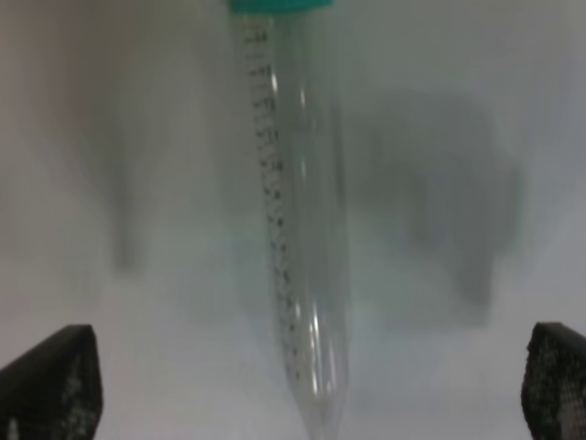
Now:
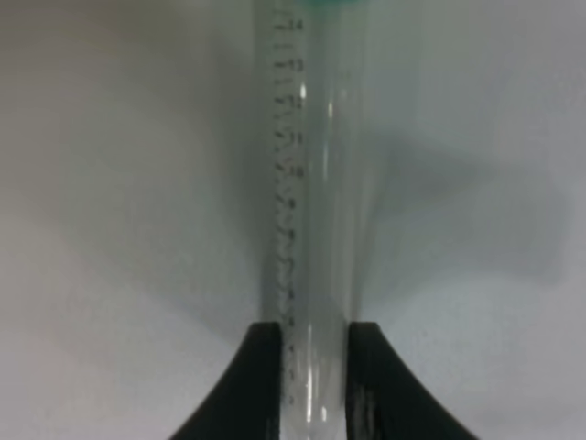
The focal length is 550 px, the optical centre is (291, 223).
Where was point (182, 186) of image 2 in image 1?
[197, 178]
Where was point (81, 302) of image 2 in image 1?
[112, 287]
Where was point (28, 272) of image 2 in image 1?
[64, 263]
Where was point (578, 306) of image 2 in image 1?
[565, 271]
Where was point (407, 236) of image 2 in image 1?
[403, 213]
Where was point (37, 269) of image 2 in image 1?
[72, 259]
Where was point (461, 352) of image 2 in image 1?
[459, 318]
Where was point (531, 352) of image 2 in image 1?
[524, 315]
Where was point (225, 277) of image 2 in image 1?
[240, 259]
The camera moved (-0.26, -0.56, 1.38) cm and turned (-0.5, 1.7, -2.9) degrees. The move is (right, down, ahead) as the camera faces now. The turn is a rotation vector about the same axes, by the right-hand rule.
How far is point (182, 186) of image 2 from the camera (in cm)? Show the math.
Match in image 1: (197, 178)
Lens distortion: small
Corrected for the turn = (197, 178) rotated by (0.5, -1.7, 2.9) degrees = (183, 168)
Disparity in y = 168 - 186 = -18 px
Pixels from centre = 168 - 223 = -55 px
Depth = (focal length × move down - pixels from centre × move ahead) / disparity = (550 × (-0.56) - (-55) × 1.38) / (-18) = (-308 - (-75.9)) / (-18) = -232.1 / (-18) = 12.9 cm
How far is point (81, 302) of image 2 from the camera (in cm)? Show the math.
Match in image 1: (112, 287)
Lens distortion: small
Corrected for the turn = (112, 287) rotated by (0.5, -1.7, 2.9) degrees = (91, 273)
Disparity in y = 273 - 302 = -29 px
Pixels from centre = 273 - 223 = 50 px
Depth = (focal length × move down - pixels from centre × move ahead) / disparity = (550 × (-0.56) - 50 × 1.38) / (-29) = (-308 - 69) / (-29) = -377 / (-29) = 13.0 cm
